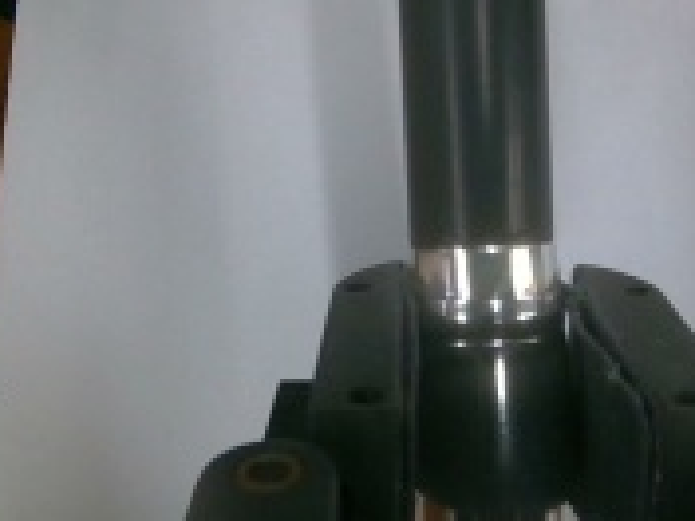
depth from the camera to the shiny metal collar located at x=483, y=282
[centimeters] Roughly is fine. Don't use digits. eight centimetres
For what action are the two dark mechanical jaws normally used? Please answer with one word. Gripping
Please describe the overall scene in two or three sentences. A dark, glossy cylindrical object with a shiny metallic band is positioned between two black gripper jaws. The background is a plain, pale grey or white surface, with a darker strip at the far left edge. The image is somewhat blurry.
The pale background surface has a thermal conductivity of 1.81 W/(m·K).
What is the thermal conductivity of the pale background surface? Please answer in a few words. 1.81 W/(m·K)
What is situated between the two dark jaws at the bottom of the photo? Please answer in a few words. A dark, glossy cylindrical object
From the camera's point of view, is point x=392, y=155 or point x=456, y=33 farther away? point x=392, y=155
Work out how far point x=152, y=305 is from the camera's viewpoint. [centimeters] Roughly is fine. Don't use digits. nineteen centimetres
